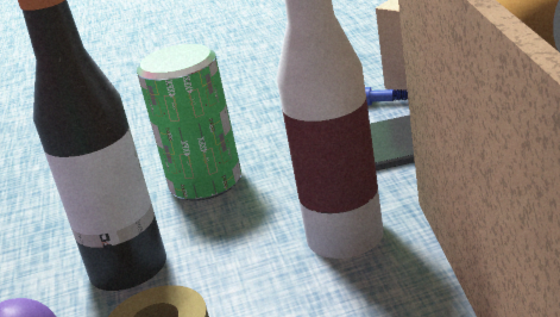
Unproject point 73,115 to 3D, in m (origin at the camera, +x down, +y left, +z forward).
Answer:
(-0.029, 0.136, 0.527)

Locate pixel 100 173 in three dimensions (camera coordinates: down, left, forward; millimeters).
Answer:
(10, 122, 548)

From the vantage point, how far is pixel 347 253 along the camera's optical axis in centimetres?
57.7

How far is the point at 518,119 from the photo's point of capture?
338mm

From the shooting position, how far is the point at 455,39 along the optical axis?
41.3cm

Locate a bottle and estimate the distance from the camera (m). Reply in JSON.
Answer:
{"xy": [88, 143], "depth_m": 0.536}

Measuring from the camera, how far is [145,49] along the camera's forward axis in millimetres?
1043

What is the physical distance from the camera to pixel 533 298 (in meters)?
0.372

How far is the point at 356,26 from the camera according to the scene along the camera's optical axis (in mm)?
991

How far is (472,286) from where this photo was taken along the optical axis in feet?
1.624

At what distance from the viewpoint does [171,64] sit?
2.095ft
